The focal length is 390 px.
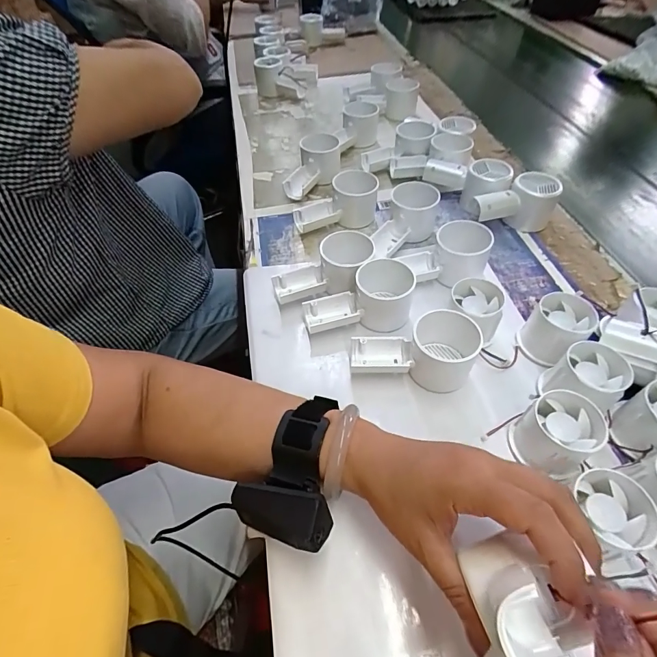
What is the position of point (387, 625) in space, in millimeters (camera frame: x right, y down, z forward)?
(39, 196, 260)

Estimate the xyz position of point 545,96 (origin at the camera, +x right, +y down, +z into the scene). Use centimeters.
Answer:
(81.2, -87.1, 147.1)

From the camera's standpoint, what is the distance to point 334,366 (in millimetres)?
393

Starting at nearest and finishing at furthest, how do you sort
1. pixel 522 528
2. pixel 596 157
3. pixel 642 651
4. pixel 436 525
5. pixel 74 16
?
1. pixel 642 651
2. pixel 522 528
3. pixel 436 525
4. pixel 74 16
5. pixel 596 157

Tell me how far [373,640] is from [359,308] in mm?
270

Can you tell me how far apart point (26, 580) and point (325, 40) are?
119.6 cm

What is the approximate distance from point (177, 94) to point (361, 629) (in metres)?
0.558

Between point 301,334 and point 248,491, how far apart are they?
0.183 m

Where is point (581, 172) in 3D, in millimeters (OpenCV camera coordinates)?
(851, -524, 1321)

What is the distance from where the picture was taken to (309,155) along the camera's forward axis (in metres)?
0.563

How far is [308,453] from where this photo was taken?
27.4cm

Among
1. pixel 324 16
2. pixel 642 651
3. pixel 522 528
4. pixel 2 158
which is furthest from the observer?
pixel 324 16

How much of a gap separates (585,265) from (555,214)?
0.093m

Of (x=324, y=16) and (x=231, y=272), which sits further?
(x=324, y=16)

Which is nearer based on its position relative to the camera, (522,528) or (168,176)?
(522,528)

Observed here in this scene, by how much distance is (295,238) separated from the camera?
0.521m

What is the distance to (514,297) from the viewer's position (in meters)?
0.445

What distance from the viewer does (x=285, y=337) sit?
41.8 cm

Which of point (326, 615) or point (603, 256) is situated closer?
point (326, 615)

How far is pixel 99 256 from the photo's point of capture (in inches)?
21.82

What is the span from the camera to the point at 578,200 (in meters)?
1.386

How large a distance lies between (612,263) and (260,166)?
51.7cm

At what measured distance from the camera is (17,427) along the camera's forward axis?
0.203 m
